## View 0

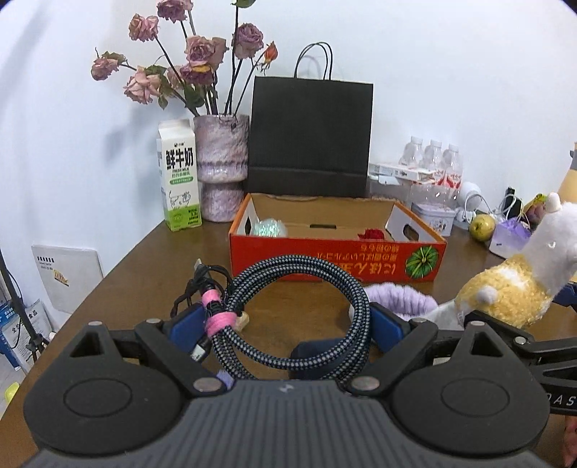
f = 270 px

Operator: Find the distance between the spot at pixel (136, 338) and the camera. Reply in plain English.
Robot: About 3.2 inches from the camera.
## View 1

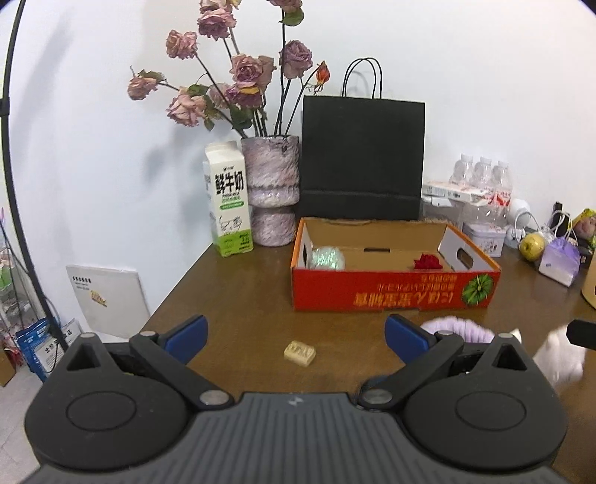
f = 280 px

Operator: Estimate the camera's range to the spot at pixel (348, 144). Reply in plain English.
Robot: Maybe 20.4 inches.
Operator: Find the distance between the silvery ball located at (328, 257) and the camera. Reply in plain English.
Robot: I'd estimate 17.5 inches.
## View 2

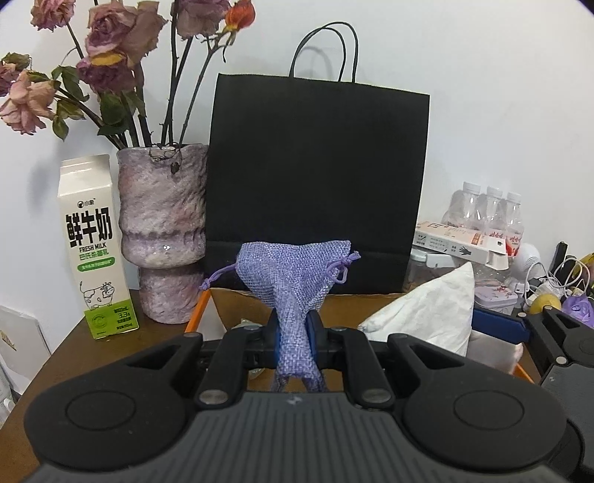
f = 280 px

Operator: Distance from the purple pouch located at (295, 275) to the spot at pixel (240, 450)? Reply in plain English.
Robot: 4.7 inches
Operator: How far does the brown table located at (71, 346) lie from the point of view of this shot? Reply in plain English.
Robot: It's about 10.3 inches away.
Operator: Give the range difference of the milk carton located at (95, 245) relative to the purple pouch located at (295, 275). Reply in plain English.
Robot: by 4.2 inches
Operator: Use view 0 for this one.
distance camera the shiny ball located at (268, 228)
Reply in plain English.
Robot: It's roughly 17.4 inches from the lens.
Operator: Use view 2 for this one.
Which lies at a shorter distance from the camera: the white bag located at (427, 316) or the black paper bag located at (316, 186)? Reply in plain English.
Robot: The white bag is closest.
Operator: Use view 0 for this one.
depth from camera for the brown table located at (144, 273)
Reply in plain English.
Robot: 15.1 inches or so.
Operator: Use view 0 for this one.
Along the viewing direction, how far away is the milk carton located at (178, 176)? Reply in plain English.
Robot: It's about 19.8 inches away.
